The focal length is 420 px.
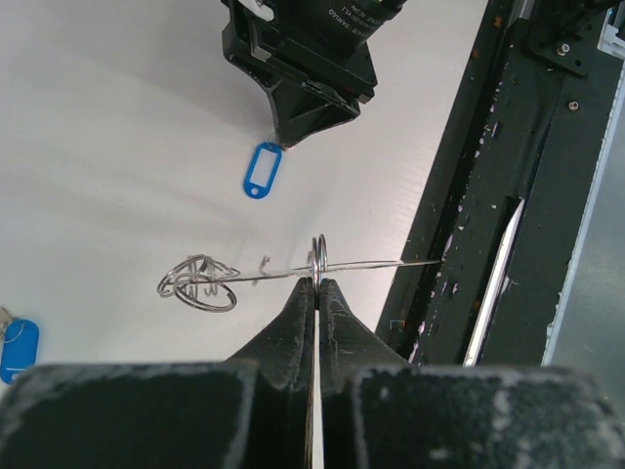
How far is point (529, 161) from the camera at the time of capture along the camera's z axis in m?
0.384

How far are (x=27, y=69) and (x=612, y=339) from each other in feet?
1.817

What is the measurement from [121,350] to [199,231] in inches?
4.27

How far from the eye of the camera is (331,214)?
1.173 ft

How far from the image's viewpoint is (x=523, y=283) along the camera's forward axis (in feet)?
1.221

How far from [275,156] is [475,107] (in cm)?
19.6

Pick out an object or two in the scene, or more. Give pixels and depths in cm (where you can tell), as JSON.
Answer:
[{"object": "darker-tagged key", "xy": [15, 349], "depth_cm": 30.7}, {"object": "keyring", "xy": [317, 256]}]

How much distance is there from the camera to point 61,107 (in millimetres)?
332

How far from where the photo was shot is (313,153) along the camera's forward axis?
359mm

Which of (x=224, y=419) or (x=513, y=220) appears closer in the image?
(x=224, y=419)

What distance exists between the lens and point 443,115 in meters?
0.381

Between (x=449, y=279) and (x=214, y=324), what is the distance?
203 millimetres

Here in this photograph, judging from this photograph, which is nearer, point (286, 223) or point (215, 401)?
point (215, 401)

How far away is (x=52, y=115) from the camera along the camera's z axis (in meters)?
0.331

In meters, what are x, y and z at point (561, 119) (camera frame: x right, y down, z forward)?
(0.237, -0.109, 0.391)

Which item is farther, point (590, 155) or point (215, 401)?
point (590, 155)

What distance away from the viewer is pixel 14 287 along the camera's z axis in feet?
1.039

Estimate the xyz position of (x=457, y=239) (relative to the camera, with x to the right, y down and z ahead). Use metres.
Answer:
(0.129, 0.005, 0.369)
